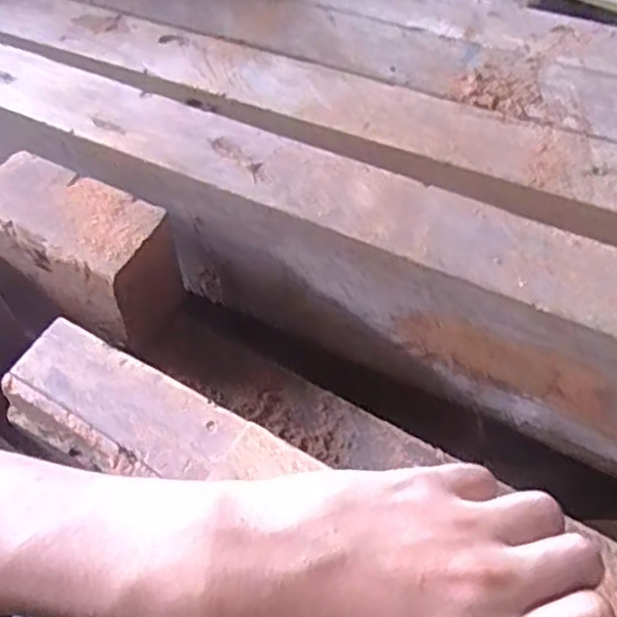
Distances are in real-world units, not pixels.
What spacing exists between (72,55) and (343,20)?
186 mm

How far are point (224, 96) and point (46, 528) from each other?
0.290m

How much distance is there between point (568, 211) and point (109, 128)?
27.1cm

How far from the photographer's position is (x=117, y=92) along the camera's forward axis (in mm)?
443

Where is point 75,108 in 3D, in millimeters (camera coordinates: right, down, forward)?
(-149, -128, 440)

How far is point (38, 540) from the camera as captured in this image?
0.770ft

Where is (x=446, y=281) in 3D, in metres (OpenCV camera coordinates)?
(0.070, -0.014, 0.360)

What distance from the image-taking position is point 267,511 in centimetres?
23.9

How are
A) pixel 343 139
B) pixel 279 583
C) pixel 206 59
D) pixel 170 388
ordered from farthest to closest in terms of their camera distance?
pixel 206 59
pixel 343 139
pixel 170 388
pixel 279 583

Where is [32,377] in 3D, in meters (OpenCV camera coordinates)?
(-0.131, 0.033, 0.334)

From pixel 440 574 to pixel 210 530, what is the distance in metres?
0.074

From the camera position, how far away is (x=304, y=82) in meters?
0.440

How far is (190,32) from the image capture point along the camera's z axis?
0.468m

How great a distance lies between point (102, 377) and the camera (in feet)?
1.092

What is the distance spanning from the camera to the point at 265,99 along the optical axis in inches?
17.02

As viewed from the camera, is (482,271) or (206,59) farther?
(206,59)

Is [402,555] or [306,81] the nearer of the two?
[402,555]

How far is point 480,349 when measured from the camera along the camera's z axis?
0.396m

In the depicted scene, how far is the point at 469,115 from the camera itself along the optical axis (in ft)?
1.358

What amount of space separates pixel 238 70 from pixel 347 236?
0.507ft

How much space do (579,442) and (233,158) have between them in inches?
10.36

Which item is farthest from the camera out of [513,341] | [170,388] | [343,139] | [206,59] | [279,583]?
[206,59]

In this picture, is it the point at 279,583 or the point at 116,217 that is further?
the point at 116,217
